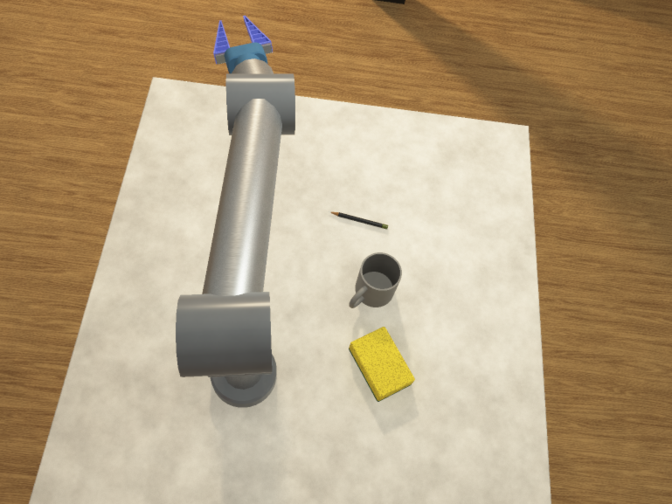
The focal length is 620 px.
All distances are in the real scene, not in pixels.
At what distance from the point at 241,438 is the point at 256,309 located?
472mm

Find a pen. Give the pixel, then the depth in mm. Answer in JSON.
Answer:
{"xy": [360, 220], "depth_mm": 1193}

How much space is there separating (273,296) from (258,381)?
0.561ft

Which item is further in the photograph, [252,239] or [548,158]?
[548,158]

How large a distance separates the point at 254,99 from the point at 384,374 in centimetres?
49.9

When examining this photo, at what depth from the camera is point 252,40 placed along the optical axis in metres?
0.964

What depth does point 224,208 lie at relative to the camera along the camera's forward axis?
2.313 feet

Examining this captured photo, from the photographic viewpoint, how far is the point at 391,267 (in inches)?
43.66

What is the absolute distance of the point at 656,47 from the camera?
8.326 feet

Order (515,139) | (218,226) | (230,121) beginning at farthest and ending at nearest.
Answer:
(515,139), (230,121), (218,226)

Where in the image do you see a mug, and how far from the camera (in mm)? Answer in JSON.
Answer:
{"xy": [377, 276], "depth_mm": 1148}

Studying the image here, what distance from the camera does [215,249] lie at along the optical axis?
26.43 inches

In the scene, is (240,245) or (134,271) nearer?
(240,245)

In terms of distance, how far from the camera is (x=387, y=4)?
2510mm

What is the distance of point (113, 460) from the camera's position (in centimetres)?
96.9

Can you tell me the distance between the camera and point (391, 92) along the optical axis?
2.308 metres

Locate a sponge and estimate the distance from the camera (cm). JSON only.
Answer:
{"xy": [381, 363], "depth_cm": 104.4}

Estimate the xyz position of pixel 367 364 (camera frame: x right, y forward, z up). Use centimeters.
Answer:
(5.3, 104.1, -19.0)

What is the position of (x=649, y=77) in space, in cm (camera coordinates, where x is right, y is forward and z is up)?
(124.5, 246.0, 69.3)

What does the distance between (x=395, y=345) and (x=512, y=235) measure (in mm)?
349
